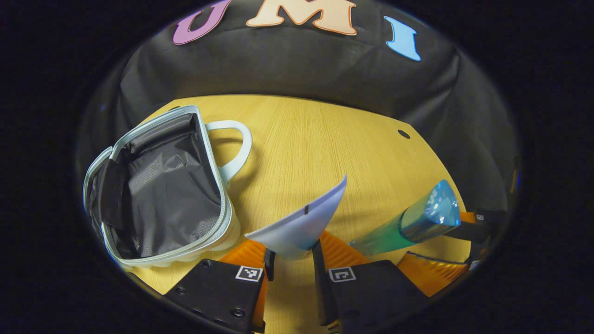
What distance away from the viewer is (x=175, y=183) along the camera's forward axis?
6.97 inches

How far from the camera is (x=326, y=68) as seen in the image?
368 mm

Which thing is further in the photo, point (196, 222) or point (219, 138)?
point (219, 138)

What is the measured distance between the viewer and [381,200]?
220mm

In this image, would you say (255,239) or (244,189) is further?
(244,189)

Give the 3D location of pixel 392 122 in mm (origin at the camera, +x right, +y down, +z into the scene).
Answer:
(384, -215, 472)

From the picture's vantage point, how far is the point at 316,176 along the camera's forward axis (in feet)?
0.79

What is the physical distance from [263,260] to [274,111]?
1.329ft

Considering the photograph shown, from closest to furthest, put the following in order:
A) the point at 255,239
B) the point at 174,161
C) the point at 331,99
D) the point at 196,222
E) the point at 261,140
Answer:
the point at 255,239, the point at 196,222, the point at 174,161, the point at 261,140, the point at 331,99

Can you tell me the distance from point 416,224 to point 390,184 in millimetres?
217

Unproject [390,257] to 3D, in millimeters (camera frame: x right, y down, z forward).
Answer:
(135, 143, 144)

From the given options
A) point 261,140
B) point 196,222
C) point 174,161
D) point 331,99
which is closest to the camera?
point 196,222

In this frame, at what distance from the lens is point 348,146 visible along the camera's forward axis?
0.31m

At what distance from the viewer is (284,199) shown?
0.20 m

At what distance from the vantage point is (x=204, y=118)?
34.7 centimetres

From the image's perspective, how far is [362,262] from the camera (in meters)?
0.07

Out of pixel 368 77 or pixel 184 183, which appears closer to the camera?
pixel 184 183

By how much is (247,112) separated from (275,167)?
250 millimetres

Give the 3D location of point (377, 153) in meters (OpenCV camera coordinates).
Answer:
(0.191, -0.042, 0.308)

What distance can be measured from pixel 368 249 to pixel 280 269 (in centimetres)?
9.8

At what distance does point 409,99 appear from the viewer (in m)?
0.40

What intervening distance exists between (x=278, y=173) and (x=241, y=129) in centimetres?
10.1

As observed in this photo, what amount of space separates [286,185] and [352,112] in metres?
0.40
